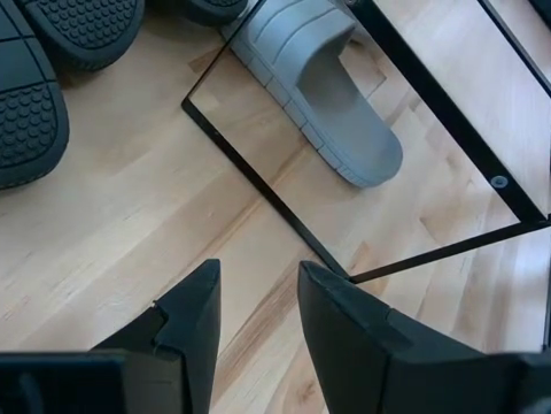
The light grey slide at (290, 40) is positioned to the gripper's right.
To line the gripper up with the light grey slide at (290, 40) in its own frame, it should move 4.2 cm to the right and 8.3 cm up.
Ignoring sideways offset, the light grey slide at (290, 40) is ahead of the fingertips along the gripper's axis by 24.2 cm.
